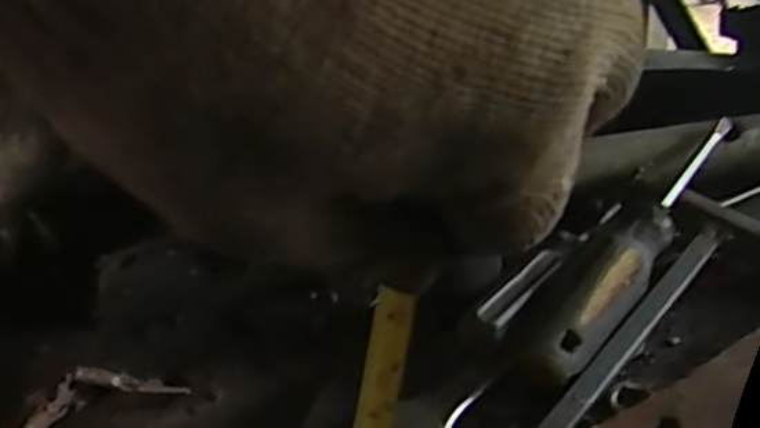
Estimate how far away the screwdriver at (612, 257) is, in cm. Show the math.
Edges: (729, 118), (527, 371)
True span across the view ≈ 14.9 cm
Apparent span = √((729 − 527)² + (371 − 118)²) = 324 px
Focal length ≈ 790 px
Depth = focal length × true span ÷ apparent span = 790 × 14.9 ÷ 324 = 36.3 cm
